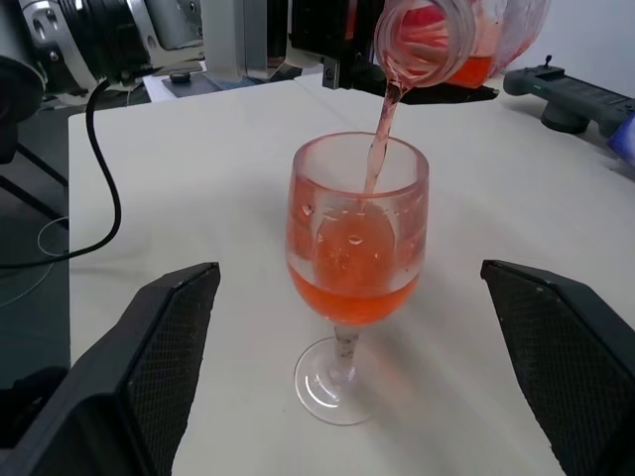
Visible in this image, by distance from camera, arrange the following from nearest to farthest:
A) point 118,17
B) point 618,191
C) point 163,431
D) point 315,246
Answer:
point 163,431
point 315,246
point 118,17
point 618,191

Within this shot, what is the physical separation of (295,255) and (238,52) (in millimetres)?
88

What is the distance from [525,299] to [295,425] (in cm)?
20.5

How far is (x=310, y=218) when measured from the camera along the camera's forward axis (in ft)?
0.541

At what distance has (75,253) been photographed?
35.8 centimetres

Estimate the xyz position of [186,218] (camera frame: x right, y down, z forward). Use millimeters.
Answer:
(-130, -20, 404)

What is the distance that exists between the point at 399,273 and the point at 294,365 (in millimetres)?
141

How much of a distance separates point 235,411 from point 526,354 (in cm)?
21.6

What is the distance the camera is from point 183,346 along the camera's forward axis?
0.076 meters

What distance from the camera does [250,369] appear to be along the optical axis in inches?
10.96

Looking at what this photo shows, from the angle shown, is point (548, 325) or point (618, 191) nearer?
point (548, 325)

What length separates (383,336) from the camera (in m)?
0.299

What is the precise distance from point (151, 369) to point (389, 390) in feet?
0.765

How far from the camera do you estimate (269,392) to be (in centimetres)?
26.6

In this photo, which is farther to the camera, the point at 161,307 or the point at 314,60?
the point at 314,60

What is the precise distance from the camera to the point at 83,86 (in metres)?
0.250

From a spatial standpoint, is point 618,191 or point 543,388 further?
point 618,191

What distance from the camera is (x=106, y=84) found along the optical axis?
0.254 m

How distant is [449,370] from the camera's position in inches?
10.89

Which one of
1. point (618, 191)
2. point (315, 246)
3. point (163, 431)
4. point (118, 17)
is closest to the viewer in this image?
point (163, 431)

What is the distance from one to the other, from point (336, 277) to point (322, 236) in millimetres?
19

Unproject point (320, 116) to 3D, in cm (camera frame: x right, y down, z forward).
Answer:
(1.3, -18.6, 60.0)

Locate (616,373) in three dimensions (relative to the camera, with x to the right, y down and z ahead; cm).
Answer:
(4.8, 2.1, 6.1)
